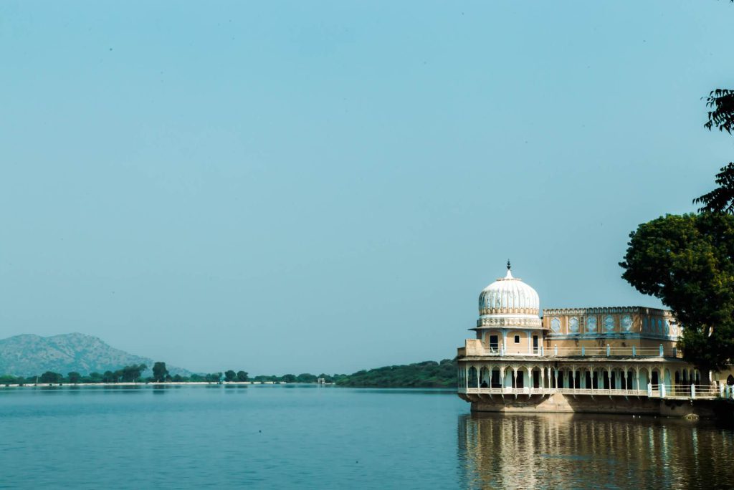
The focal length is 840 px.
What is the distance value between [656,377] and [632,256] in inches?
437

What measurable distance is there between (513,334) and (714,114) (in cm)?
5356

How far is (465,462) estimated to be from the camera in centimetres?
4447

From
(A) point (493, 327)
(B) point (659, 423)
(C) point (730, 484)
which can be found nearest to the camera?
(C) point (730, 484)

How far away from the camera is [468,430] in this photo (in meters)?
62.5

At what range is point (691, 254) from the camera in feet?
226

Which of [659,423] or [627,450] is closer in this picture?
[627,450]

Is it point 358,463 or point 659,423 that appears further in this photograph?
point 659,423

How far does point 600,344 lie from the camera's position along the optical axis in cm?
7806

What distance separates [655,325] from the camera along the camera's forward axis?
7956 cm

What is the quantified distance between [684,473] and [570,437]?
657 inches

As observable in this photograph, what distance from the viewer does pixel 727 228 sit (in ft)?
232

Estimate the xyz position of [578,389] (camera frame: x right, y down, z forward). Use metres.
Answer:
(19.46, 13.32, 77.06)

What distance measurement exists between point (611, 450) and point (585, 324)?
33.2m

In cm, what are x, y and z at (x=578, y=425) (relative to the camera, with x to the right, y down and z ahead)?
(1606, 1372, 6338)

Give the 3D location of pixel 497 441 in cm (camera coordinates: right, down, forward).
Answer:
(837, 1266, 5378)

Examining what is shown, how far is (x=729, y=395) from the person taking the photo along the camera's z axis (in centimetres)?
6750

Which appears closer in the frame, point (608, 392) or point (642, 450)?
point (642, 450)

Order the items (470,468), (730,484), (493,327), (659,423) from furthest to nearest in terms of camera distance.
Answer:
(493,327), (659,423), (470,468), (730,484)

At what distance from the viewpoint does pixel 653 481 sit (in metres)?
36.7

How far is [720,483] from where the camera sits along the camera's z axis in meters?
35.2

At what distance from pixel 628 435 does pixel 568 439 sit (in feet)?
16.5

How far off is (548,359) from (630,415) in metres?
8.60
